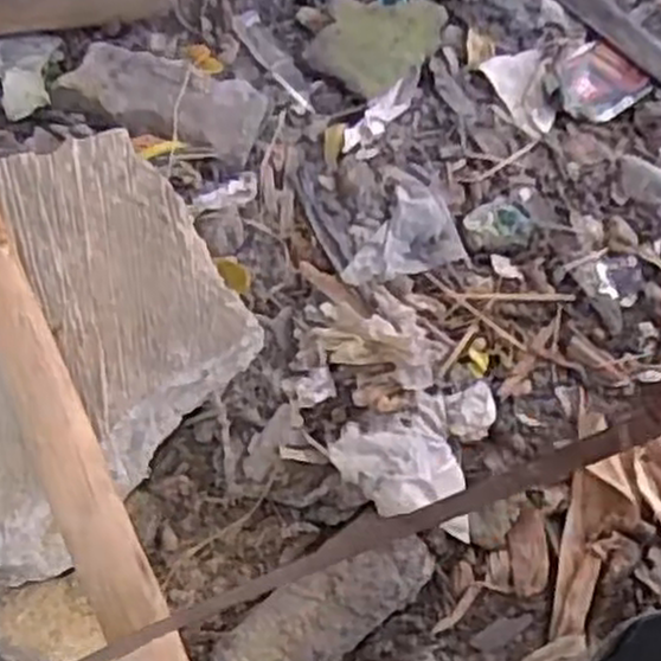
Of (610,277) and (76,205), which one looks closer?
(76,205)

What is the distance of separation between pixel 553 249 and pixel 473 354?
12.0cm

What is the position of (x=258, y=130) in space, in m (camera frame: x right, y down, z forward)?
(-0.059, -0.155, 0.756)

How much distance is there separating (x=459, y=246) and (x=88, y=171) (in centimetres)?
28.6

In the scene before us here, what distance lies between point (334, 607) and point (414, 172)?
37.2cm

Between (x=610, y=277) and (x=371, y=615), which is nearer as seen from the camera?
(x=371, y=615)

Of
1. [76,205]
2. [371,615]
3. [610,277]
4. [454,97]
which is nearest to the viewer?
[371,615]

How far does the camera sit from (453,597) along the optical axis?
0.58 meters

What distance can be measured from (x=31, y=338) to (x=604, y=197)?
475 millimetres

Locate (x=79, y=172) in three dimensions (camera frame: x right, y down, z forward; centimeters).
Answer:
(-17.7, -10.8, 64.8)

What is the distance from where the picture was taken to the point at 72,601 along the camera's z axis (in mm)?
553

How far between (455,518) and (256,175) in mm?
314

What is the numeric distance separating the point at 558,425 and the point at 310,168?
0.28 metres

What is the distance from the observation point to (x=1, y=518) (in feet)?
1.74

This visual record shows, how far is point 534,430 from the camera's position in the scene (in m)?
0.65

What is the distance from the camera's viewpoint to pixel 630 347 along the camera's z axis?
0.71m

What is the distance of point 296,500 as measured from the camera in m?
0.60

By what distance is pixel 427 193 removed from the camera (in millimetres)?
756

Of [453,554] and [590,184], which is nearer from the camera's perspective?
[453,554]

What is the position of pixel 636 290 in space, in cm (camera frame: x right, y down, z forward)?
(23.3, -2.6, 73.2)

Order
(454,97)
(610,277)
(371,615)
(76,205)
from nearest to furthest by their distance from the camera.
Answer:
(371,615)
(76,205)
(610,277)
(454,97)

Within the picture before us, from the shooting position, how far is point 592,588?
59.3 cm

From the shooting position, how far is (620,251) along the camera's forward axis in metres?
0.75
